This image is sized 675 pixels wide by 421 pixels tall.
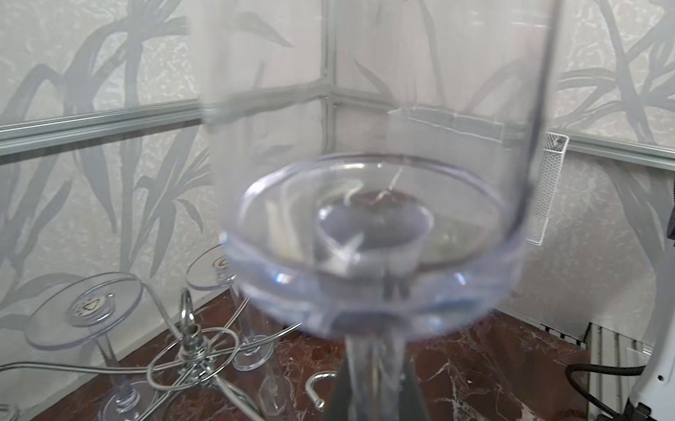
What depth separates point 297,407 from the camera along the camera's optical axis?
58.3 centimetres

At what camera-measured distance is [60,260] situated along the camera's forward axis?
595 millimetres

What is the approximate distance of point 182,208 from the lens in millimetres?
730

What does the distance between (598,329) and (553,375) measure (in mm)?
184

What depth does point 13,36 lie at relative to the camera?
18.47 inches

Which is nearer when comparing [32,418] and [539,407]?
[539,407]

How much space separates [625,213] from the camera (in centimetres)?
58.5

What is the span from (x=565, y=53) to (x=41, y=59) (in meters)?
0.822

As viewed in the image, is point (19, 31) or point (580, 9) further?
point (580, 9)

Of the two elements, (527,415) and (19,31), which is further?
(527,415)

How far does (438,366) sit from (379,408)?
0.622 metres

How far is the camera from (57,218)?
57.4 cm

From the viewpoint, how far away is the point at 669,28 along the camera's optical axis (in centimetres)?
45.8

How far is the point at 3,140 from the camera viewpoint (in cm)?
47.4

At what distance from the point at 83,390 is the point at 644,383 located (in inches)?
31.46

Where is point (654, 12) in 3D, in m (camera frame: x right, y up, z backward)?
(0.511, 0.297, -0.462)

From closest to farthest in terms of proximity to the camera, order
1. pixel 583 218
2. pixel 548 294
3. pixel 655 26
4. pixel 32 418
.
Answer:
1. pixel 655 26
2. pixel 32 418
3. pixel 583 218
4. pixel 548 294

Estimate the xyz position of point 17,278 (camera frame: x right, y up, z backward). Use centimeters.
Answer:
(-45.2, -8.5, -56.1)

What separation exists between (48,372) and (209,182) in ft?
1.225

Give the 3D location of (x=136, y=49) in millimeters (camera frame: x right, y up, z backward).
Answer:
(-322, 248, -575)

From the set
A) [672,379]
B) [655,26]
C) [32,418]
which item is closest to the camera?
[672,379]

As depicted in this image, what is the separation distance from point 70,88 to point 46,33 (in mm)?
71

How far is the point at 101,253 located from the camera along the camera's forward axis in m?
0.639
